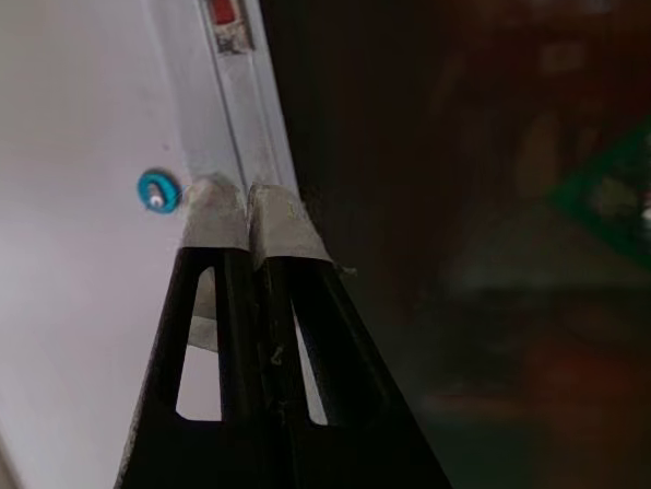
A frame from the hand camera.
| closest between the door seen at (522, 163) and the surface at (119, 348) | The door seen at (522, 163). |
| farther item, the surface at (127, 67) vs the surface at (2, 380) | The surface at (2, 380). |
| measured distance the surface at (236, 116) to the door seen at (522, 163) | 6.9in. |
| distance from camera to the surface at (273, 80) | 17.2in. |
